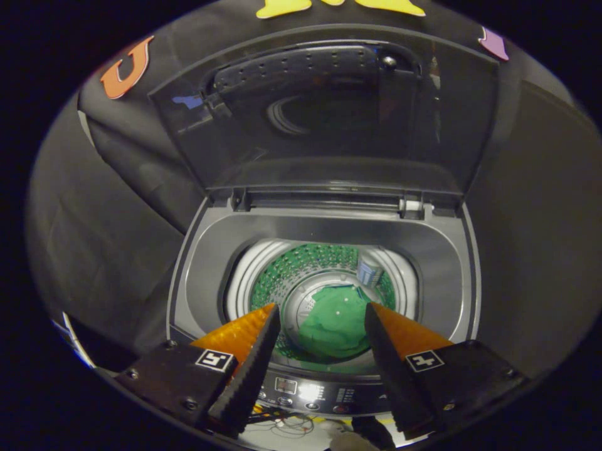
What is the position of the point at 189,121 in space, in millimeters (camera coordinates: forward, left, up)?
(177, 130, 133)

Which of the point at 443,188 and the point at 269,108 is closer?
the point at 269,108

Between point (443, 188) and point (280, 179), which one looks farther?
point (280, 179)

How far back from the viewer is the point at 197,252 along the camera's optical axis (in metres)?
0.26

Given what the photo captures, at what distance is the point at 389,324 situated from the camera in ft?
0.33

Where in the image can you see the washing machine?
(452, 263)

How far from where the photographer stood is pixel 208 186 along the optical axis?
0.887 ft

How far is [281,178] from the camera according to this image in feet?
0.77

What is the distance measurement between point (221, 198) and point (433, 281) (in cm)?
31.7

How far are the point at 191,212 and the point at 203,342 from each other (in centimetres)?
100.1

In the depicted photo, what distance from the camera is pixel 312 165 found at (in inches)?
8.19

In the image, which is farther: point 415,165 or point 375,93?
point 415,165

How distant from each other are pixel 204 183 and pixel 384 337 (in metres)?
0.29

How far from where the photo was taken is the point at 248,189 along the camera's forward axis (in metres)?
0.26

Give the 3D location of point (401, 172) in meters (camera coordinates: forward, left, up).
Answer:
(0.184, -0.100, 0.063)

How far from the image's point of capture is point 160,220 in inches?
31.53

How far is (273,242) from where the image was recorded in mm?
305

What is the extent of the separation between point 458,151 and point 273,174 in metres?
0.20
